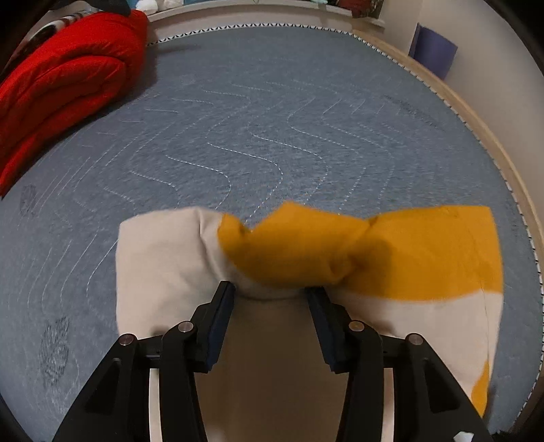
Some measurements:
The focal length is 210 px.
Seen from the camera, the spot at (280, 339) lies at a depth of 122 millimeters.
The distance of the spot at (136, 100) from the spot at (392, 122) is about 489 millimeters.
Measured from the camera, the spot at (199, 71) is 335 millimeters away.
